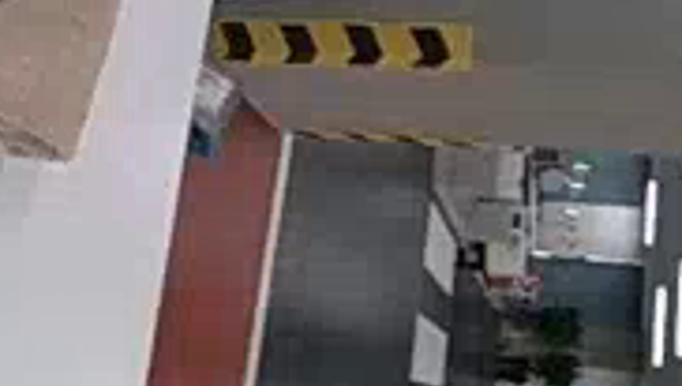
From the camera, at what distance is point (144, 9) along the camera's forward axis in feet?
1.69

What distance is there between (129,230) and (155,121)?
2.97 inches

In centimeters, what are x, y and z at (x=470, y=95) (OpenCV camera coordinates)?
(38.8, -29.3, 246.8)

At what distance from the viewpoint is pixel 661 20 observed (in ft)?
6.76

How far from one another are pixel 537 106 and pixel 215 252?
1162 millimetres

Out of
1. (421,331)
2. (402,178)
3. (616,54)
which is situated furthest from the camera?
(421,331)

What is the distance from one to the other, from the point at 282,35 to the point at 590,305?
43.559 feet

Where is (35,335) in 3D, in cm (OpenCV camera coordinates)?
(-16.1, 7.5, 42.5)

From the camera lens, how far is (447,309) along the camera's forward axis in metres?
8.25

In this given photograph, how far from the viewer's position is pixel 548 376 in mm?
14377

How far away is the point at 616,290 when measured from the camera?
14.46 metres

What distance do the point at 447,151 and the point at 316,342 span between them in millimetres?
3244

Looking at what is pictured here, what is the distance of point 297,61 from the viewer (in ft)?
7.75

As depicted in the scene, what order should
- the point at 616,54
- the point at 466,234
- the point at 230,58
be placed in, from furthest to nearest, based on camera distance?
the point at 466,234, the point at 230,58, the point at 616,54

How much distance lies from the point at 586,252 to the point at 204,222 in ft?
39.97

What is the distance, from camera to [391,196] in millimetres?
5319

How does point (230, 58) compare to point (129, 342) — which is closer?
point (129, 342)

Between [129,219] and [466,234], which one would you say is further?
[466,234]

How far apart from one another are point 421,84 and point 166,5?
193.4 cm

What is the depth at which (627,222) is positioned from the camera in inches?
531.02

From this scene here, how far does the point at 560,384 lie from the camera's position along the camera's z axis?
14360mm

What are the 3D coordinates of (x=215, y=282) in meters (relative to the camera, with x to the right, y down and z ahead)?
(-0.432, 0.310, 2.791)
